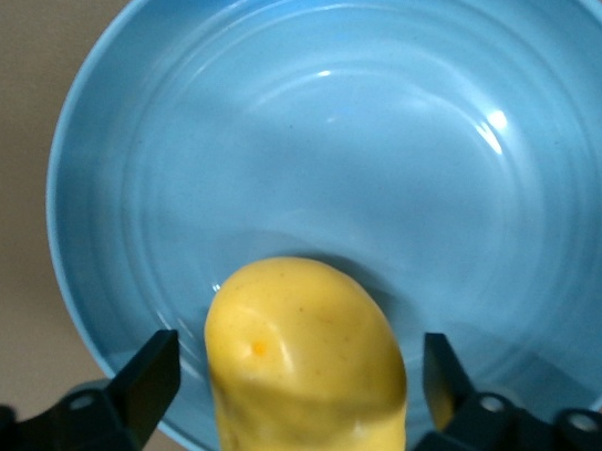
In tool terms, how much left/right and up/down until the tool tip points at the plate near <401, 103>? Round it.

Right: 0.03 meters / up: 0.09 meters.

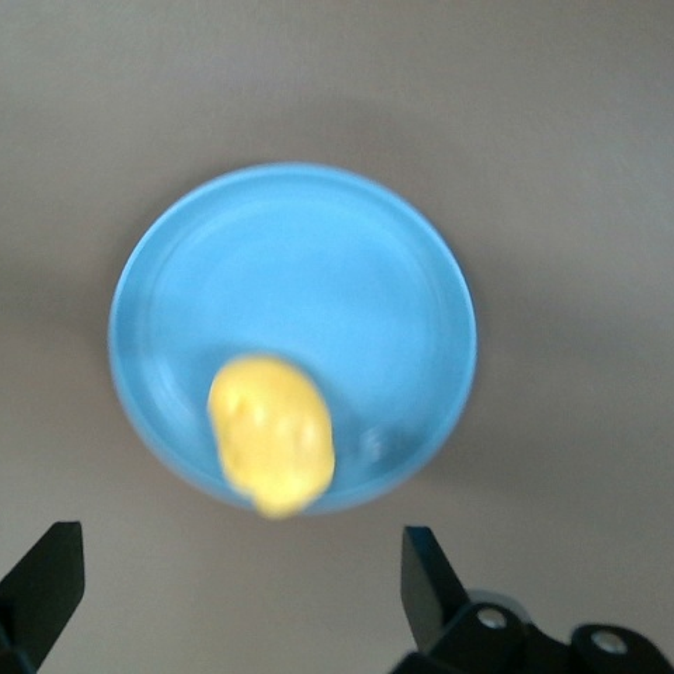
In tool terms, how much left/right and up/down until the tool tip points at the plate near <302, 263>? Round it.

Right: 0.02 meters / up: 0.08 meters.

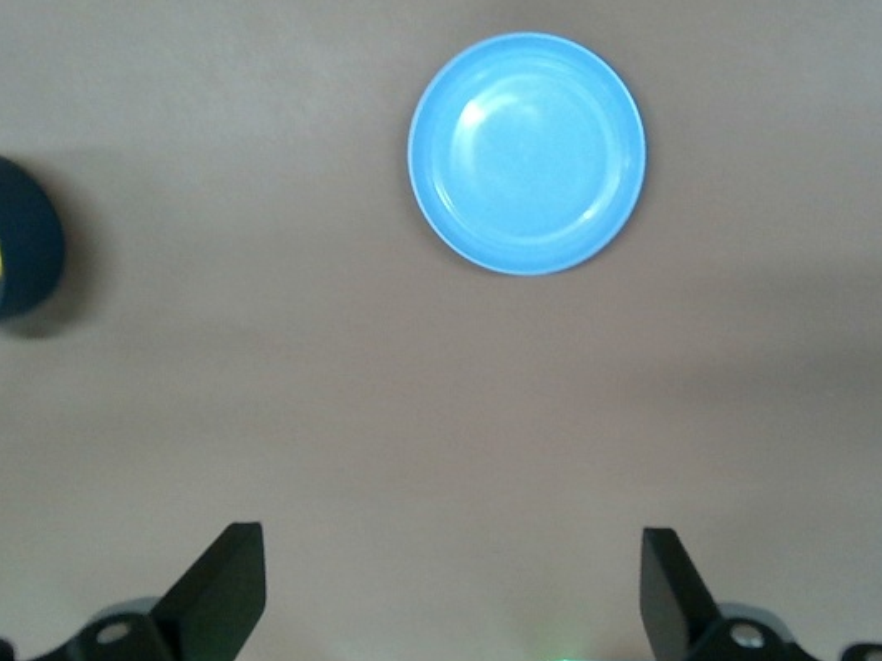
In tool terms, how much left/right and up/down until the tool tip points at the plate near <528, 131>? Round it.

Right: 0.04 meters / up: 0.16 meters.

